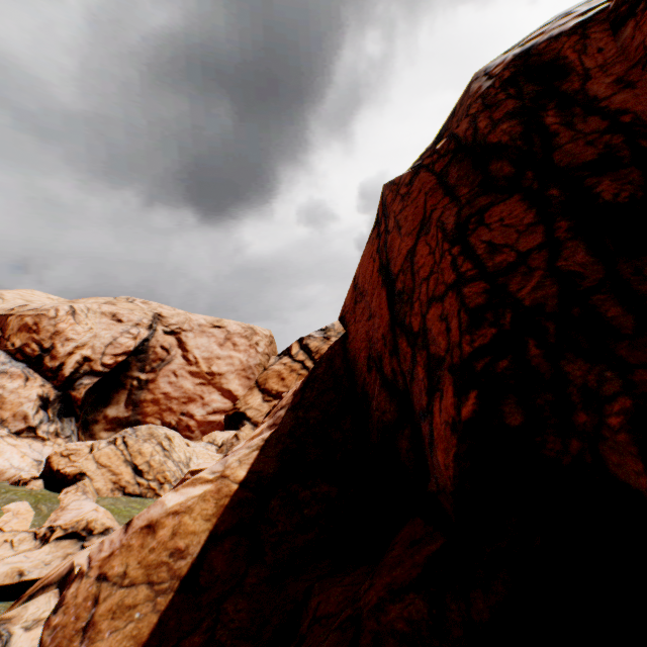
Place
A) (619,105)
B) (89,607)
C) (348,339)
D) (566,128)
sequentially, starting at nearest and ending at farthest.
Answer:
(619,105) < (566,128) < (89,607) < (348,339)

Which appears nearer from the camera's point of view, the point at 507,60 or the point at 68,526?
the point at 507,60

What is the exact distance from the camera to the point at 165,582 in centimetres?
779

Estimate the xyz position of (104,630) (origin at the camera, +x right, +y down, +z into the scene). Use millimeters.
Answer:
(-4871, 6828, 7199)

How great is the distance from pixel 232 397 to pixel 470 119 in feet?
118

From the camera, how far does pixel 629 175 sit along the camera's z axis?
17.8 ft

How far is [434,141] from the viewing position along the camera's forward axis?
1266 cm

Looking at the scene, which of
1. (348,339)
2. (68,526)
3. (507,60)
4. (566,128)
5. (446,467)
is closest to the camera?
(446,467)

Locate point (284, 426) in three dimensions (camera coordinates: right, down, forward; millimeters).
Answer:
(-1364, 3596, 11336)

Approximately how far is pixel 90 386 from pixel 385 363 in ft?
109

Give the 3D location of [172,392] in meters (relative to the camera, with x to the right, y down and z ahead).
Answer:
(-16.75, 7.67, 35.84)

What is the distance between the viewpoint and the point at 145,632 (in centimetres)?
718

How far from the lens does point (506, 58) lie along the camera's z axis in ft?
28.6

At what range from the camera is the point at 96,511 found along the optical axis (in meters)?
16.4

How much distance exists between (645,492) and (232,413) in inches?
1442

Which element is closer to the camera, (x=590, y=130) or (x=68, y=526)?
(x=590, y=130)

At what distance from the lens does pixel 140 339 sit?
36.0m

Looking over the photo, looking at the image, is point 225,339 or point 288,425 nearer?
point 288,425

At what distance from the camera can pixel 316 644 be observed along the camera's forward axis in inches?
208

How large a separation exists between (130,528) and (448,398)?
928 cm

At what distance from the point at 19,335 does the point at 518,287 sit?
4009 centimetres

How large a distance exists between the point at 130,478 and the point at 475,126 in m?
26.5

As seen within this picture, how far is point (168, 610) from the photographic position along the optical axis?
7.48m
